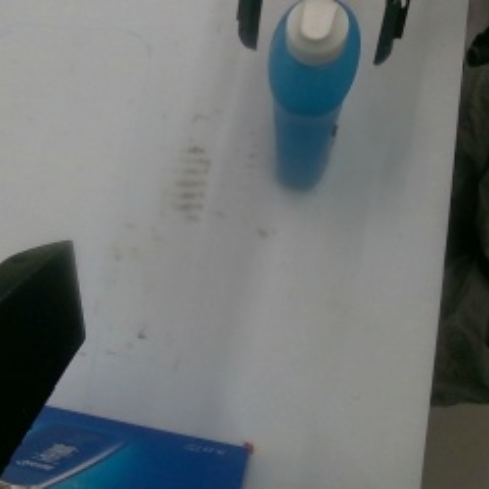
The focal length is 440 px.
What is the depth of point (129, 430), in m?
0.37
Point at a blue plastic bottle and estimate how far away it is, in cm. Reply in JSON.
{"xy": [318, 39], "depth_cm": 22.2}
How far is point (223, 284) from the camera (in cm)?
40.5
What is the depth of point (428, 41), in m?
0.42
